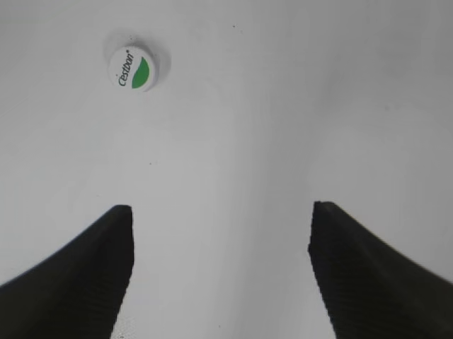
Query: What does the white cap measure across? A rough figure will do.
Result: 31 mm
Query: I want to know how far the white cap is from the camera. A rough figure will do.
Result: 224 mm
